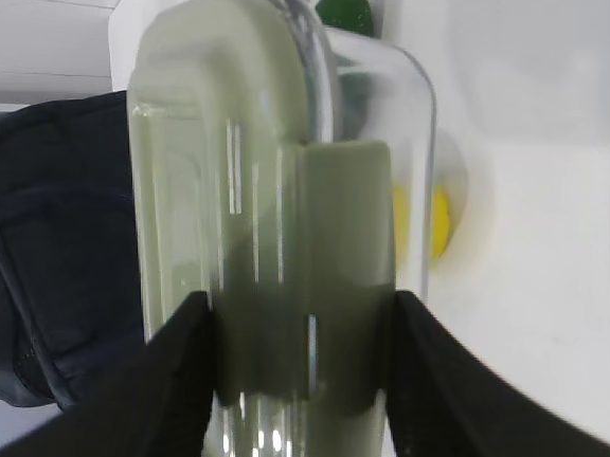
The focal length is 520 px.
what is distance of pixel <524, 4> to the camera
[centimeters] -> 23cm
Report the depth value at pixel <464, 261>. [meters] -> 0.28m
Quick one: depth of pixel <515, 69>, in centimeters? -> 24cm
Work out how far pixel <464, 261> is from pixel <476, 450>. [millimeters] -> 224mm
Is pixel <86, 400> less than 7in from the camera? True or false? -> true
